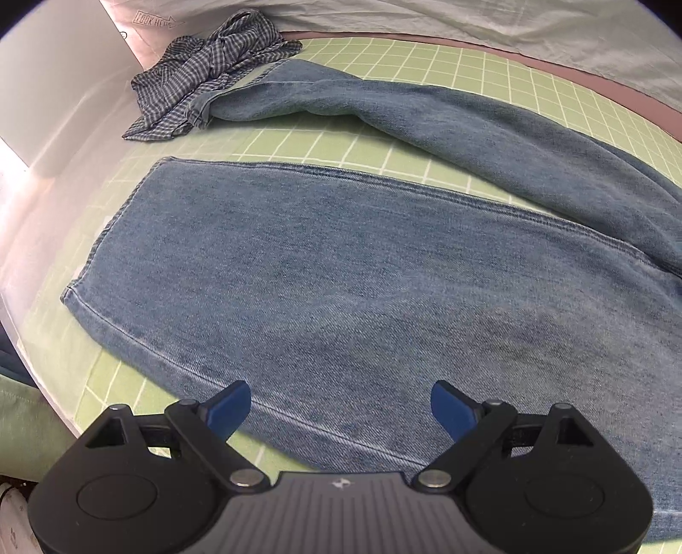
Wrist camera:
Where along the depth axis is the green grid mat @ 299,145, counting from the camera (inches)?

11.9 inches

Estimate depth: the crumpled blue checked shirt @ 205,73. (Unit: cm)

38.6 centimetres

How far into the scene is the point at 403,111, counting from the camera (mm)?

275 millimetres

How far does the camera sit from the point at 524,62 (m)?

0.352 metres

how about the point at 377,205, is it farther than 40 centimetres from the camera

No

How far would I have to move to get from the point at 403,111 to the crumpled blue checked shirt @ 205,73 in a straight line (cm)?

36.4 centimetres

